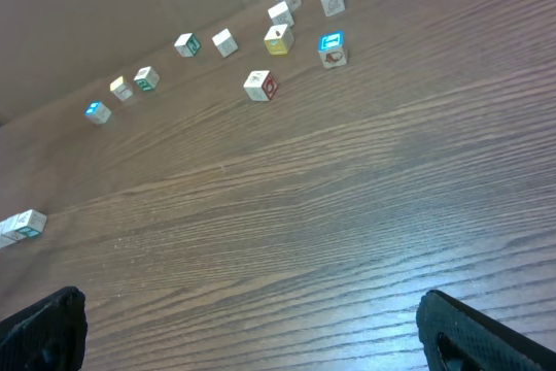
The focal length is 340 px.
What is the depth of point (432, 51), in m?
0.378
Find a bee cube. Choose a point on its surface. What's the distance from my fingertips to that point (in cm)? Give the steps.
Where the fingertips would meet: pixel (258, 306), depth: about 9.5 cm
Bee cube: pixel (332, 52), depth: about 41.8 cm
Ahead = object depth - fingertip depth = 41.8 - 9.5 = 32.3 cm
Right of the fingertips: about 9.1 cm
Down from the fingertips: about -20.1 cm
Distance = sqrt(ahead^2 + right^2 + down^2) = sqrt(32.3^2 + 9.1^2 + (-20.1)^2) = 39.1 cm
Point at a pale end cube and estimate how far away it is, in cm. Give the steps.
Location: (261, 86)
Edges: (244, 85), (277, 85)
Span in pixels = 277 - 244 = 33 px
Physical span: about 4.5 cm
Depth = focal length * physical span / span in pixels = 340 * 4.5 / 33 = 46.4 cm
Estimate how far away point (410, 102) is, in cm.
35.5
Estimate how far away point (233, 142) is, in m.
0.448
